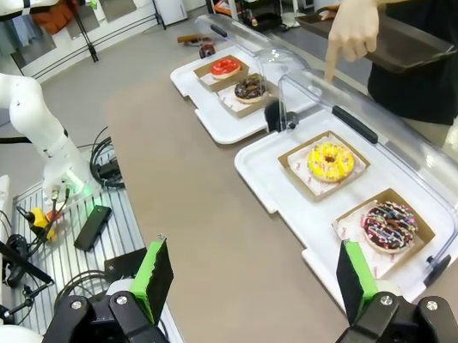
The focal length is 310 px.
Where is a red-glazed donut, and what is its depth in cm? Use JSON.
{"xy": [226, 67], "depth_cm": 93.1}
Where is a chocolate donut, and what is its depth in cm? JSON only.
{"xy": [390, 226], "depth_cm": 46.7}
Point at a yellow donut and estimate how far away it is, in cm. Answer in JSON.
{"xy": [331, 162], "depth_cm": 61.9}
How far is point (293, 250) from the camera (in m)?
0.525
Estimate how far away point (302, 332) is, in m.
0.426
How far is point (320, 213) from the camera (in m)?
0.559
